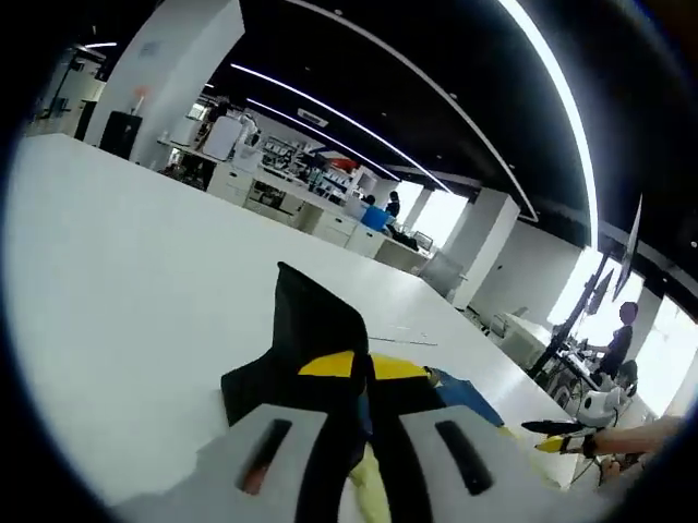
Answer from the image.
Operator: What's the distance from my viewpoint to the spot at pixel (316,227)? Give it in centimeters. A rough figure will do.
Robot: 228 centimeters
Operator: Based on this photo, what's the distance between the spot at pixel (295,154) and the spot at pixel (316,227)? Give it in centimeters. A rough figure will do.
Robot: 368 centimeters
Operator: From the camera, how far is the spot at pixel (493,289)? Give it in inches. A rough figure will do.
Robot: 177 inches
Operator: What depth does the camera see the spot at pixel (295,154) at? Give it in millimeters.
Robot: 5023 millimeters
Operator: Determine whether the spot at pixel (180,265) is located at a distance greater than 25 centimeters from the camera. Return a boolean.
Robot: true
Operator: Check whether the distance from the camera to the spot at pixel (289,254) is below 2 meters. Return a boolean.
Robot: true
